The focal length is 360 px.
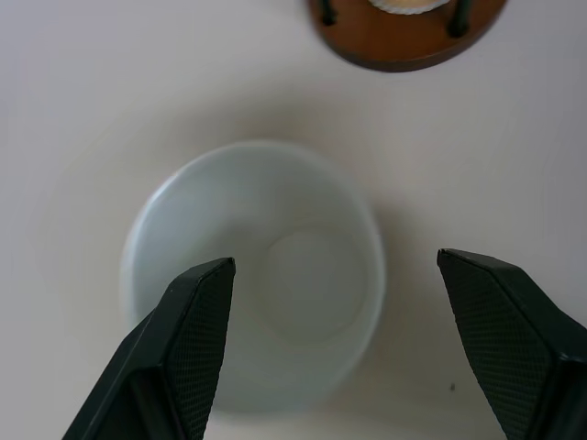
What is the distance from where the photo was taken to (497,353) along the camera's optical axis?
73mm

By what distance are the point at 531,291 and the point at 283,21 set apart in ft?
0.622

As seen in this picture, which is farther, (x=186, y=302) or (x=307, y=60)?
(x=307, y=60)

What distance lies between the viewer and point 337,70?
0.622ft

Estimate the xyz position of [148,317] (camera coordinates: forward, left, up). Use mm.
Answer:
(71, 29, -19)

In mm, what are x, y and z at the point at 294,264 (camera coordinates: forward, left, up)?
(161, 0, -19)

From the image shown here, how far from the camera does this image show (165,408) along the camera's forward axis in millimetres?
62

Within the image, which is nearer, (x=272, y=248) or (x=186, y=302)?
(x=186, y=302)

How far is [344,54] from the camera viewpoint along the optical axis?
0.189 metres

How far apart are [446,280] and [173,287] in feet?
0.236

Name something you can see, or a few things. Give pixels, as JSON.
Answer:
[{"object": "loose cup", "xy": [252, 275]}]

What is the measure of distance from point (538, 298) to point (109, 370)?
3.12 inches

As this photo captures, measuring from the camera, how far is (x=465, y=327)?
8.8 centimetres

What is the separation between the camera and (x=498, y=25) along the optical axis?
0.565 feet

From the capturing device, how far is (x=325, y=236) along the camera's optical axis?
0.162 metres

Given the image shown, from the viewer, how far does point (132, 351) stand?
63 mm

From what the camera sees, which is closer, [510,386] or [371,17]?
[510,386]
